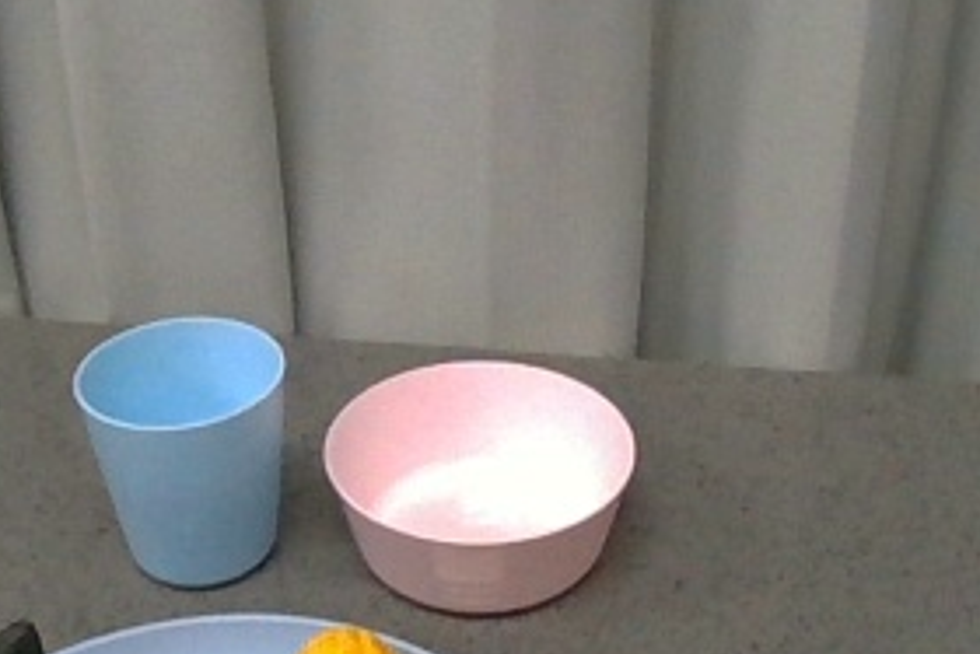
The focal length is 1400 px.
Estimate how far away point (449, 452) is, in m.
0.590
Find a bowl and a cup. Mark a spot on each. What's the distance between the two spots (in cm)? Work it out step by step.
Bowl: pixel (474, 470), depth ≈ 59.0 cm
Cup: pixel (180, 396), depth ≈ 55.3 cm
Difference across the image ≈ 12.1 cm
Depth difference = 59.0 − 55.3 = 3.7 cm
Straight-line distance = √(difference across the image² + depth difference²) = √(12.1² + 3.7²) = 12.7 cm
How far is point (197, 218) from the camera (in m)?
0.674
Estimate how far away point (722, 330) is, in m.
0.695
